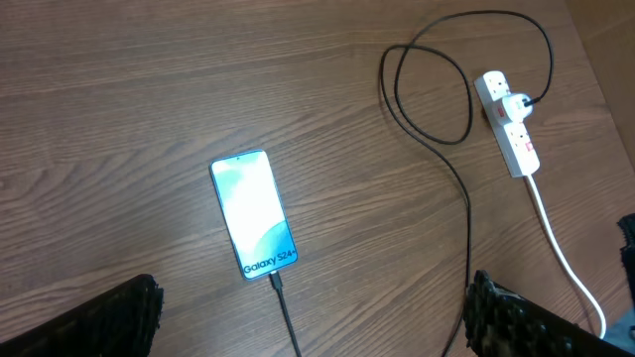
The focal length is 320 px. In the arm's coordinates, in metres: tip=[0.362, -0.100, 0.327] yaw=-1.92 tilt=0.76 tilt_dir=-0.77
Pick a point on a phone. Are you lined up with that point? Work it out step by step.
Phone: at (248, 193)
Spot straight below the gripper: (218, 260)
Error right in the picture ~ 0.031 m
Error up in the picture ~ 0.085 m
Picture right, in the arm's axes = (cos(yaw), sin(yaw)) = (cos(-1.92), sin(-1.92)) = (-0.342, -0.940)
Picture up, in the arm's axes = (-sin(yaw), cos(yaw)) = (0.940, -0.342)
Move = error right * picture right + error up * picture up = 0.031 * (-0.342, -0.940) + 0.085 * (0.940, -0.342) = (0.069, -0.058) m
Target = tip + move = (0.362, -0.100) + (0.069, -0.058) = (0.431, -0.158) m
Distance to move = sqrt(0.069**2 + (-0.058)**2) = 0.090 m
Lined up (within 0.02 m)? 0.090 >= 0.02, so no
